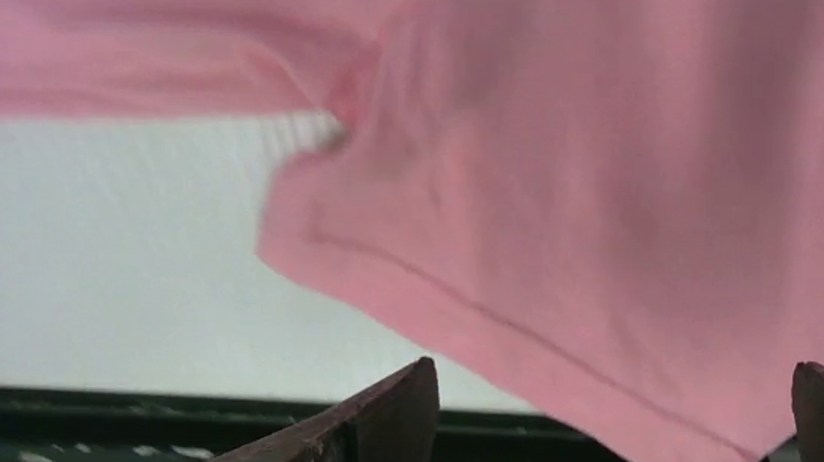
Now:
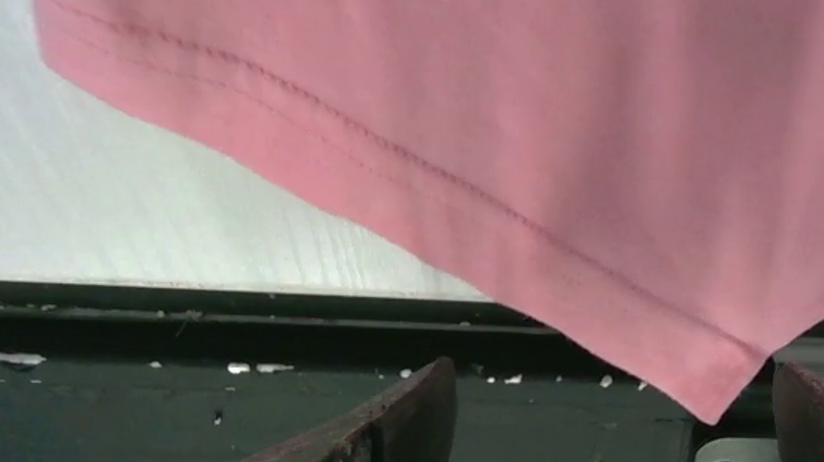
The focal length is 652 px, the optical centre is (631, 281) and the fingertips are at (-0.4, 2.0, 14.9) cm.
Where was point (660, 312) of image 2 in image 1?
[671, 423]
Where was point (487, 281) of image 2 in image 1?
[534, 396]
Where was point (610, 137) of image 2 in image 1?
[627, 297]
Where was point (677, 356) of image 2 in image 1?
[686, 457]
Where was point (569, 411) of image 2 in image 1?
out of view
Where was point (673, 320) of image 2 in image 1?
[681, 429]
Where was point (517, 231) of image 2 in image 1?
[560, 362]
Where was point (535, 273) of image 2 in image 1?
[572, 392]
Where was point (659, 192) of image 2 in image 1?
[665, 334]
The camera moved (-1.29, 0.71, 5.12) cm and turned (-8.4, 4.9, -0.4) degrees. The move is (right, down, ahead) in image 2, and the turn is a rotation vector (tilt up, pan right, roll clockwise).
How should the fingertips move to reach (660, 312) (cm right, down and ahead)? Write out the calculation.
In image 1: (671, 423)
Lens distortion: small
Corrected for the turn = (671, 423) rotated by (8.4, -4.9, 0.4) degrees = (614, 325)
Disparity in x = 614 - 660 = -46 px
Pixels from centre = 614 - 631 = -17 px
Depth = (focal length * move right - pixels from centre * move ahead) / disparity = (652 * (-1.29) - (-17) * 5.12) / (-46) = (-841.08 - (-87.04)) / (-46) = -754.04 / (-46) = 16.4 cm
Right of the camera = (x - centre x) * depth / focal length = (660 - 631) * 16.4 / 652 = 0.7 cm
Down from the camera = (y - centre y) * depth / focal length = (312 - 281) * 16.4 / 652 = 0.8 cm
From the fingertips = (right, down, depth) - fingertips = (0.7, 0.8, 16.4) - (-0.4, 2.0, 14.9) = (1.1, -1.2, 1.5) cm
Is that point where the fingertips would close? no
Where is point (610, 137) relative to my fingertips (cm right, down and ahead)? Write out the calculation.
In image 1: (627, 297)
Lens distortion: small
Corrected for the turn = (627, 297) rotated by (8.4, -4.9, 0.4) degrees = (571, 201)
Disparity in y = 201 - 137 = 64 px
Pixels from centre = 201 - 281 = -80 px
Depth = (focal length * move down - pixels from centre * move ahead) / disparity = (652 * 0.71 - (-80) * 5.12) / 64 = (462.92 - (-409.6)) / 64 = 872.52 / 64 = 13.6 cm
Right of the camera = (x - centre x) * depth / focal length = (610 - 631) * 13.6 / 652 = -0.4 cm
Down from the camera = (y - centre y) * depth / focal length = (137 - 281) * 13.6 / 652 = -3.0 cm
From the fingertips = (right, down, depth) - fingertips = (-0.4, -3.0, 13.6) - (-0.4, 2.0, 14.9) = (0.0, -5.0, -1.3) cm
Is that point where the fingertips would close? no
